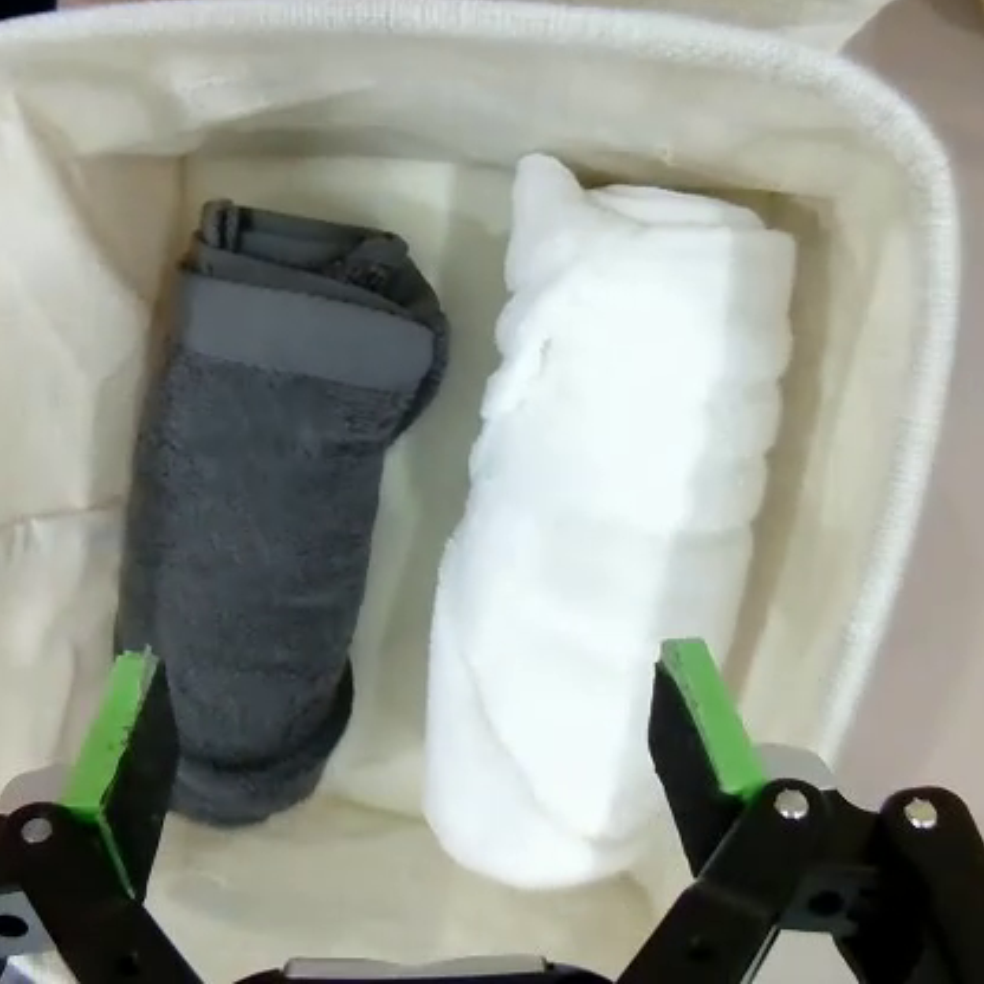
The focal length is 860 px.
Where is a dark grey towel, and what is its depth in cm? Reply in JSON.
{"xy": [311, 351], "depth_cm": 22.2}
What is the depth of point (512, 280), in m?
0.216
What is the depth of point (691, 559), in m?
0.208
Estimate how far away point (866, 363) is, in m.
0.156
